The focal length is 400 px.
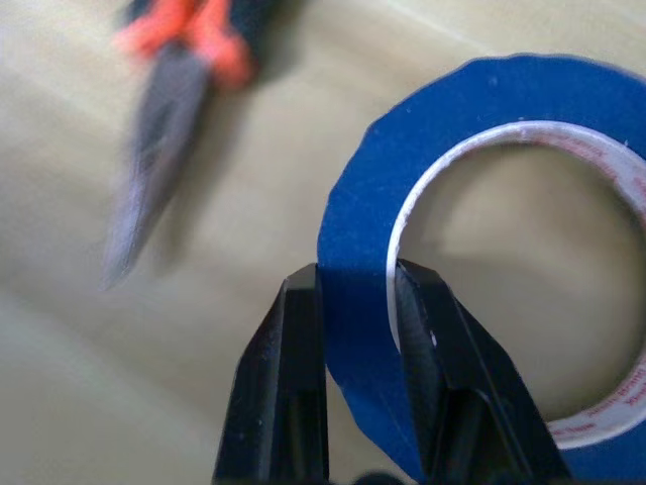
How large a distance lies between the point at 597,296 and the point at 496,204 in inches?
1.49

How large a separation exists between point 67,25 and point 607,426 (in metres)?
0.19

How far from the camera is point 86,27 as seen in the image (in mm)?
123

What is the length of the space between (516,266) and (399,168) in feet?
0.15

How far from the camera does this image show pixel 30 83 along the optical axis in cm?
12.1

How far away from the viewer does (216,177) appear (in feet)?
0.39

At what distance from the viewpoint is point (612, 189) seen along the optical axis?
11.4 cm

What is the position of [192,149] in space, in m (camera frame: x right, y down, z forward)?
(-0.038, -0.028, 0.118)

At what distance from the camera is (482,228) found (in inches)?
4.54

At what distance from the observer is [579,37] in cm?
12.8

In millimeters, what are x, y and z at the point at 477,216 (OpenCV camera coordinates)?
(47, -8, 116)

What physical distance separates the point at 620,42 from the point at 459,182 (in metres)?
0.07

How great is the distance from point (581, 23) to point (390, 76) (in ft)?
0.22

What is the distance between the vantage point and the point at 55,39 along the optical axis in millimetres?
123

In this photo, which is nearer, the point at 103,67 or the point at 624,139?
the point at 624,139

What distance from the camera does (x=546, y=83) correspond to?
0.10m

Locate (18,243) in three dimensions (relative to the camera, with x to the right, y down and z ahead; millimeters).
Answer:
(-88, 0, 114)

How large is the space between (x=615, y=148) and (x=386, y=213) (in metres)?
0.06

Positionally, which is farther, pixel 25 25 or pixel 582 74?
pixel 25 25

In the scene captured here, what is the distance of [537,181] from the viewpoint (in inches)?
4.57
